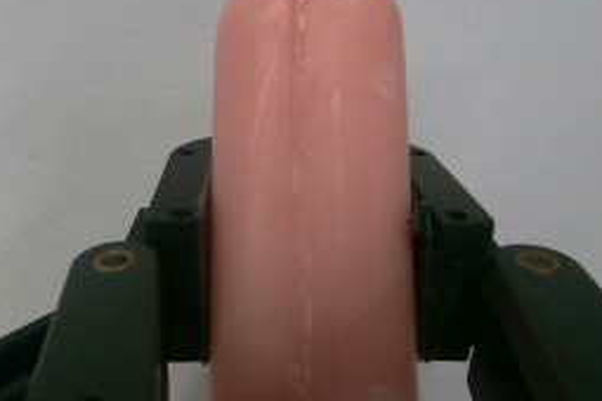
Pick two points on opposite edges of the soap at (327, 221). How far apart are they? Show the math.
Actual span ≈ 3.2 cm
Endpoints: (211, 221), (407, 221)
Apparent span = 407 - 211 = 196 px
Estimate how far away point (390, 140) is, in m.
0.085
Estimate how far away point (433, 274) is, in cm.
8.1
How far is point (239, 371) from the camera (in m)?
0.079
